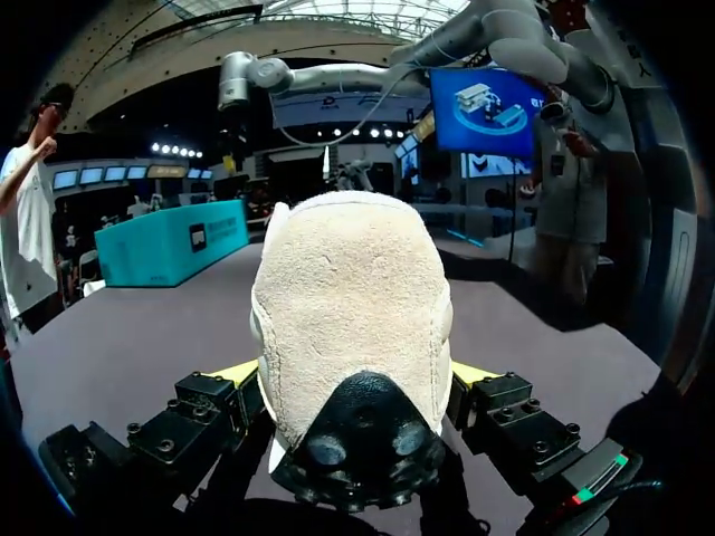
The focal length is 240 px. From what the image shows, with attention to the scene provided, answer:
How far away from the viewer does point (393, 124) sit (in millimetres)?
4967

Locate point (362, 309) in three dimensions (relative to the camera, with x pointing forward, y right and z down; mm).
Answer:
(71, 2, 11)

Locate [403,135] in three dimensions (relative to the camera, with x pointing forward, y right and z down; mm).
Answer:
(5011, 1181, -3369)

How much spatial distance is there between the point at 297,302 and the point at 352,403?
3.5 centimetres

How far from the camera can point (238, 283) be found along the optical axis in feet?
1.159

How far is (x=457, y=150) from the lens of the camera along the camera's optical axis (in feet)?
4.120

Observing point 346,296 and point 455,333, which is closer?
point 346,296

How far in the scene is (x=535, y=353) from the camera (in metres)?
0.156

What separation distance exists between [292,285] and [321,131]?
6225mm

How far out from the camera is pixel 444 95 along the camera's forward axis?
1.164m

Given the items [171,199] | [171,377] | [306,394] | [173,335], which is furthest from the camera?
[171,199]

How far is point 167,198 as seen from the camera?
13.915ft

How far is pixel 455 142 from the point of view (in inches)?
48.63

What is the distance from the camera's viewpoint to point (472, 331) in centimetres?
20.5

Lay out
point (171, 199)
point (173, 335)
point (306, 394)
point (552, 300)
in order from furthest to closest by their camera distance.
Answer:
point (171, 199), point (552, 300), point (173, 335), point (306, 394)

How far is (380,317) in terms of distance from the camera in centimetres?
7.1

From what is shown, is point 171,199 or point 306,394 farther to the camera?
point 171,199

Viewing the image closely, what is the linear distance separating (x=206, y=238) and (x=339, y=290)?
494 mm

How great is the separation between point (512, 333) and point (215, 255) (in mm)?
567

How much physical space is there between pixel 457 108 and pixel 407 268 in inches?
65.22

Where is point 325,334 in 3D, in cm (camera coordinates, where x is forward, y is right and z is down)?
(6.9, -0.9, 1.8)

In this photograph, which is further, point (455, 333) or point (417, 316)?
point (455, 333)
